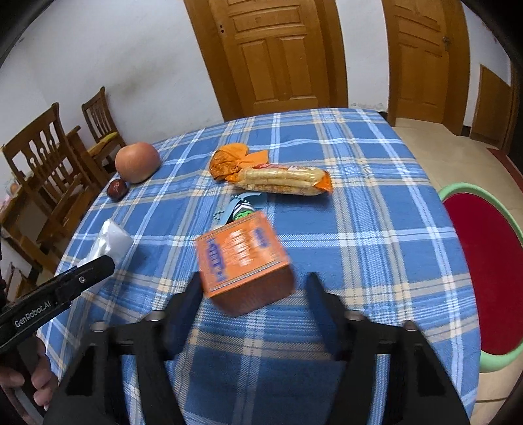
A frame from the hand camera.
Q: Tell me the width of the orange box at (245, 270) in the real world. Report lengths in mm.
A: Approx. 47 millimetres.
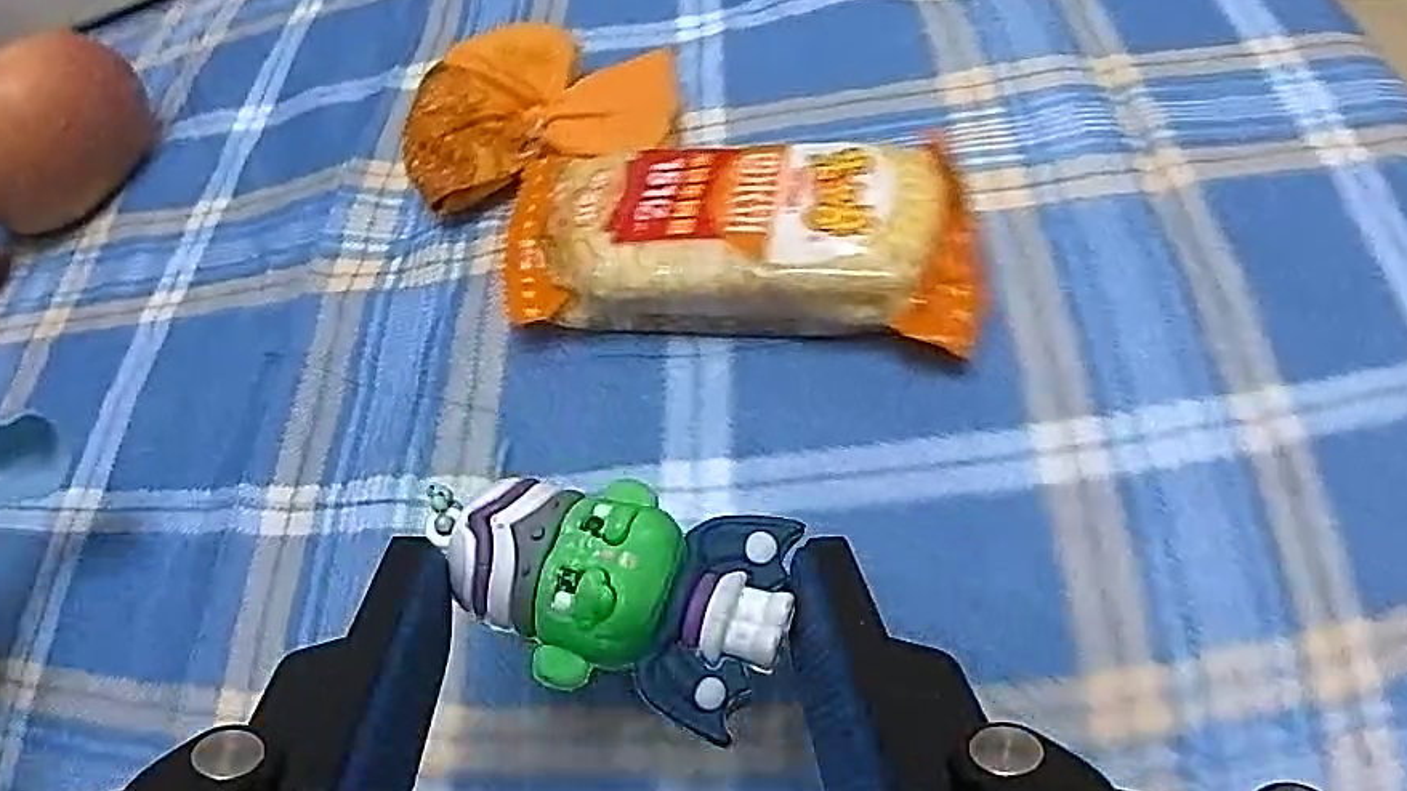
Q: Tell me the width of the orange snack packet at (795, 237) in the real world. Report lengths in mm.
A: Approx. 37 millimetres.
